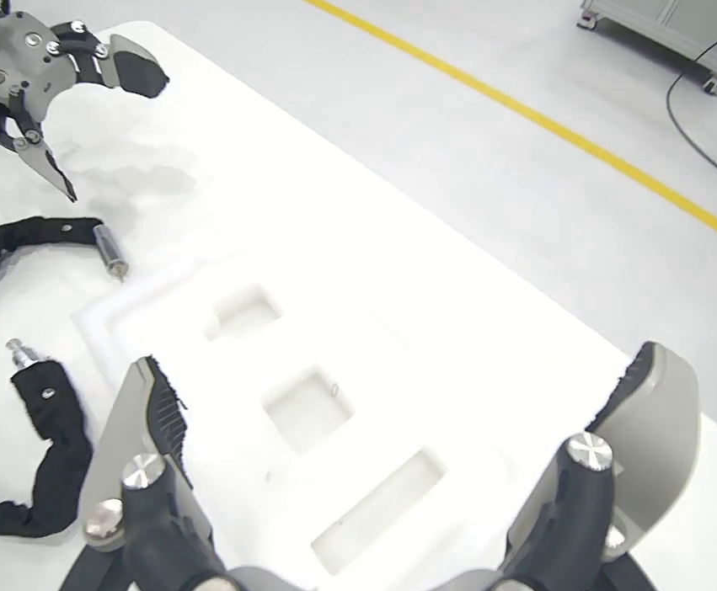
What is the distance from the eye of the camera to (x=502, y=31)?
2289mm

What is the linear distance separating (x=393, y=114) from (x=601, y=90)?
1152 millimetres

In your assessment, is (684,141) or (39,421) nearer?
(39,421)

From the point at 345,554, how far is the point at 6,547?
0.727 feet

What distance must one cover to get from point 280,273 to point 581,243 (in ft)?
4.27

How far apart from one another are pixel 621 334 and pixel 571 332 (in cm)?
96.0

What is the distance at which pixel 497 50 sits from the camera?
7.014ft

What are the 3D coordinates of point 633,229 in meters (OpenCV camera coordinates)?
(0.983, -0.239, 1.409)

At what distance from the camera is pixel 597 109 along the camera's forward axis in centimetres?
189.0

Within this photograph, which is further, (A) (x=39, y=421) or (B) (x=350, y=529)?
(A) (x=39, y=421)

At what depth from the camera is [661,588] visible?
0.24 m

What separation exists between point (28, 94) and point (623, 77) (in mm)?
2648

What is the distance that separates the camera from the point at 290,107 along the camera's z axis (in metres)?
1.67

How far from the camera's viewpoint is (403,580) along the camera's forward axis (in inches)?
8.55

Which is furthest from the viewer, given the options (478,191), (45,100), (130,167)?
(478,191)

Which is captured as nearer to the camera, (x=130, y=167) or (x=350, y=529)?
(x=350, y=529)

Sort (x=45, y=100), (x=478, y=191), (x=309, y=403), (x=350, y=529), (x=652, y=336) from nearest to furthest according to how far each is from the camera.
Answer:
1. (x=350, y=529)
2. (x=309, y=403)
3. (x=45, y=100)
4. (x=652, y=336)
5. (x=478, y=191)

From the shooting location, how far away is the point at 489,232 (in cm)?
133.1

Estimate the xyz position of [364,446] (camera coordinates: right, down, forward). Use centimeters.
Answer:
(0.1, 10.4, 26.4)

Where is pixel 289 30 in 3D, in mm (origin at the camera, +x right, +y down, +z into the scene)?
(-347, -1283, 2080)

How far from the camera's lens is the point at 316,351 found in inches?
11.89

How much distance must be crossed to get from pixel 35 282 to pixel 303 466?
0.959 feet

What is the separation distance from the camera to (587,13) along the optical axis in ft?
8.00
